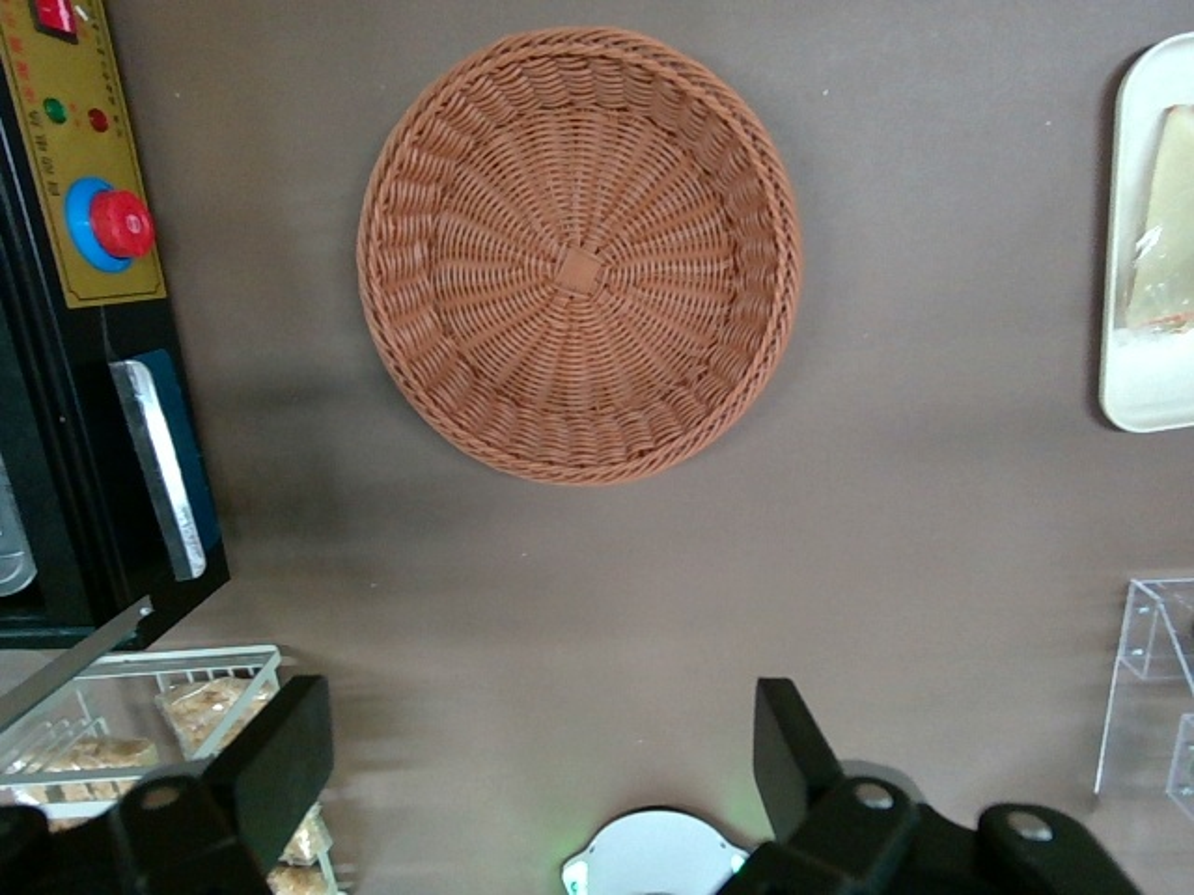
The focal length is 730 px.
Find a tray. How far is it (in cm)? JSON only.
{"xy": [1142, 396], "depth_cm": 53.4}
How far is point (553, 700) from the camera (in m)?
0.652
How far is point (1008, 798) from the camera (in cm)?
66.5
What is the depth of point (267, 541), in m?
0.613
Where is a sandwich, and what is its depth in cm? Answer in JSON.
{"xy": [1165, 263], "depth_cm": 50.0}
